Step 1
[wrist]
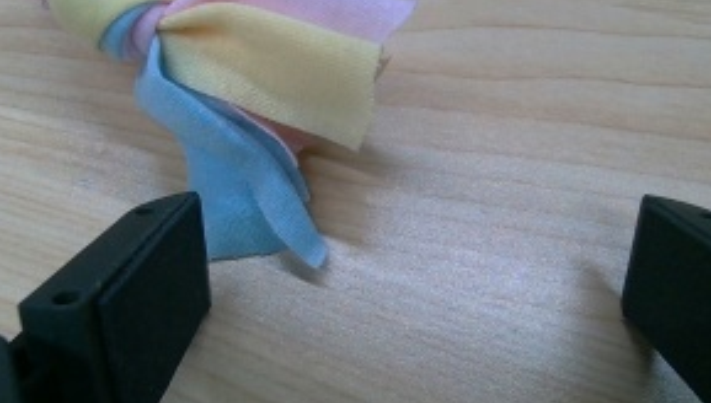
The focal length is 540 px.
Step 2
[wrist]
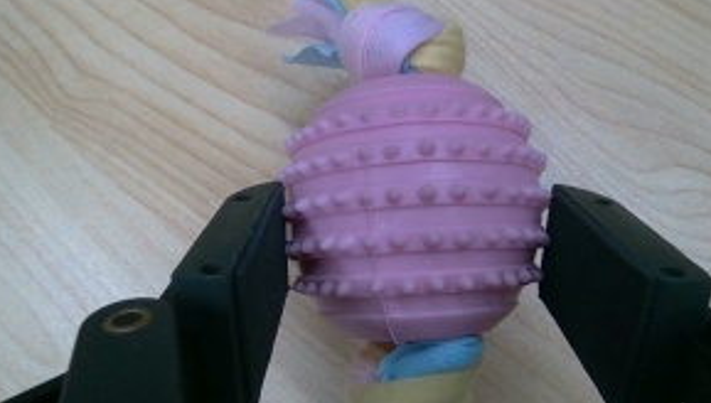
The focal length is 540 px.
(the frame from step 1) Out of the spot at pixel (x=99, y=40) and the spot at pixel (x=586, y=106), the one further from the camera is the spot at pixel (x=586, y=106).
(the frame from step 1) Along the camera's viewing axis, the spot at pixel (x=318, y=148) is 12 cm out.
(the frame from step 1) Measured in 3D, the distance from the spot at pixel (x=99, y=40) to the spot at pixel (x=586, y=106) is 10 cm.
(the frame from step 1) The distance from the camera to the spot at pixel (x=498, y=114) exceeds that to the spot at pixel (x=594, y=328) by 2 cm.
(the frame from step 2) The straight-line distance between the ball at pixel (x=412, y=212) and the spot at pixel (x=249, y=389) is 4 cm.
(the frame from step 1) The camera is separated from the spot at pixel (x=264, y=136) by 10 cm.
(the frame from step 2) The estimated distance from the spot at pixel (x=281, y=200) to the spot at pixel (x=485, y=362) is 8 cm.
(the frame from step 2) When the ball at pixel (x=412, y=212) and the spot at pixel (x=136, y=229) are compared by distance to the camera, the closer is the ball at pixel (x=412, y=212).
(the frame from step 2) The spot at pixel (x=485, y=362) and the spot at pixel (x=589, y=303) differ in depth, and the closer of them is the spot at pixel (x=589, y=303).
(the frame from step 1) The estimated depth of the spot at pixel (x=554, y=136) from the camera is 12 cm.
